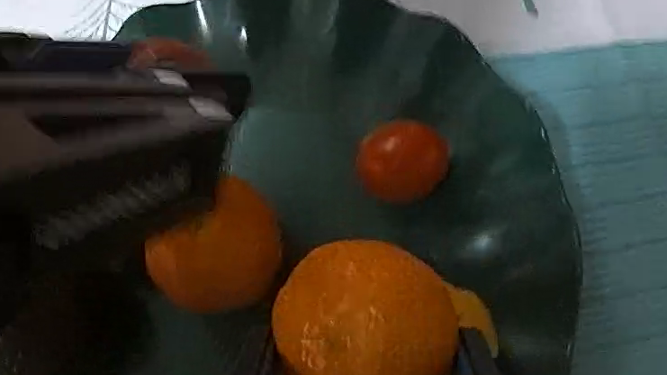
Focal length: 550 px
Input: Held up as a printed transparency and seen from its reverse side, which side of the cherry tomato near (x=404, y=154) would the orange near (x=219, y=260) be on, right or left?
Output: right
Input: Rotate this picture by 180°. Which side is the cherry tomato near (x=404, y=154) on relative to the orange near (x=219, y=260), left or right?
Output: left
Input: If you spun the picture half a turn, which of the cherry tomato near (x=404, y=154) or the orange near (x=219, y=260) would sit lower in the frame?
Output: the cherry tomato
